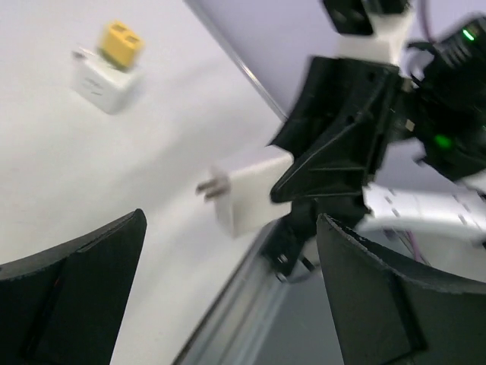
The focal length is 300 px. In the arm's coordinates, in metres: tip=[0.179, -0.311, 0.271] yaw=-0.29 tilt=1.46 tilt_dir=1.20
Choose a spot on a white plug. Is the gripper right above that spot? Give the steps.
White plug: at (238, 188)
Going straight down, the gripper lands at: (96, 297)
Error right in the picture ≈ 0.025 m
Error up in the picture ≈ 0.042 m
Picture right, in the arm's axes = (cos(yaw), sin(yaw)) = (cos(-0.29), sin(-0.29)) = (0.958, -0.286)
Picture up, in the arm's axes = (-sin(yaw), cos(yaw)) = (0.286, 0.958)
Move = error right · picture right + error up · picture up = 0.025 · (0.958, -0.286) + 0.042 · (0.286, 0.958) = (0.036, 0.033) m
New position = tip + move = (0.179, -0.311) + (0.036, 0.033) = (0.215, -0.278) m
Distance to move = √(0.036² + 0.033²) = 0.049 m
Lined up (within 0.02 m)? 0.049 ≥ 0.02, so no
